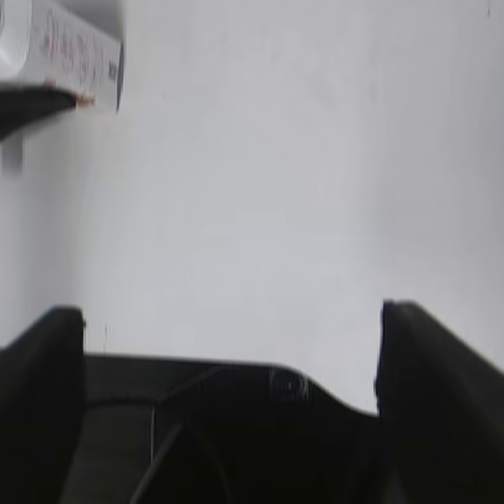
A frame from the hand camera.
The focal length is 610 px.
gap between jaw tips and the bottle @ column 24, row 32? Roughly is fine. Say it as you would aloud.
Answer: twenty-eight centimetres
